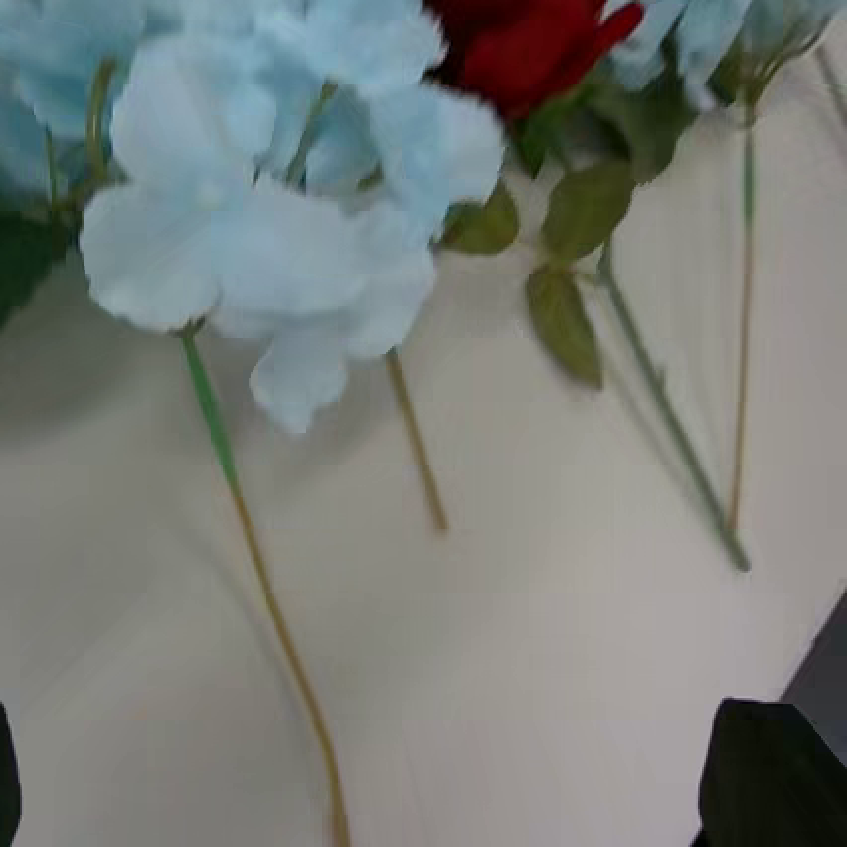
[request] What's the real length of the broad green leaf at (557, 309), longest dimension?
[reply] 5.3 centimetres
